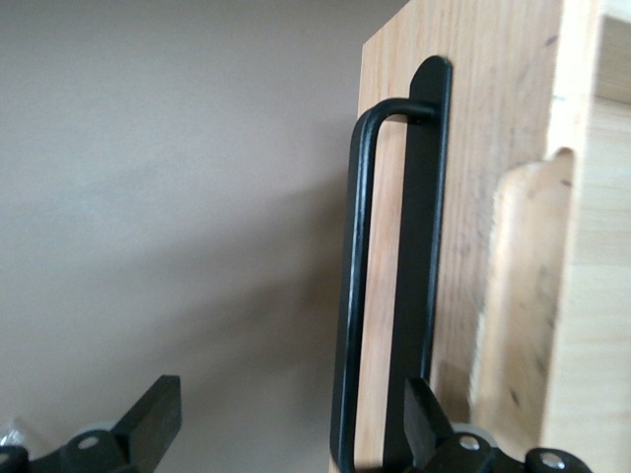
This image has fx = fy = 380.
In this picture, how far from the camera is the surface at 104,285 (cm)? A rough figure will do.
35 centimetres.
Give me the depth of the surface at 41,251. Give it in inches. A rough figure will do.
13 inches.
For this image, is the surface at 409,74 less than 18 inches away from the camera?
Yes.
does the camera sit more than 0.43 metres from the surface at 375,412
No.
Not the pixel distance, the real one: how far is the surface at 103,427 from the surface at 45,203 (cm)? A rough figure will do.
21 centimetres.
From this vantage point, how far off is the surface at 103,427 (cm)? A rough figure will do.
35 centimetres.
